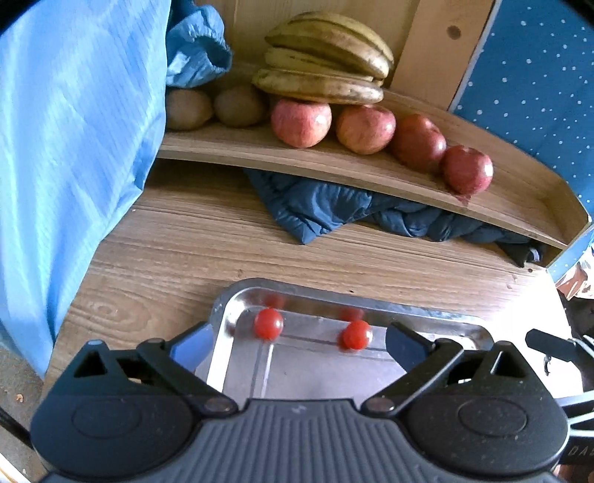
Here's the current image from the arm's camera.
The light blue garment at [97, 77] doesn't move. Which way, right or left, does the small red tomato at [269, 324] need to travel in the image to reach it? left
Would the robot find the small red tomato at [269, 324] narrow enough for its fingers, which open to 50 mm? yes
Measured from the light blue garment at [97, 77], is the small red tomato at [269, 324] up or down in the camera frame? down
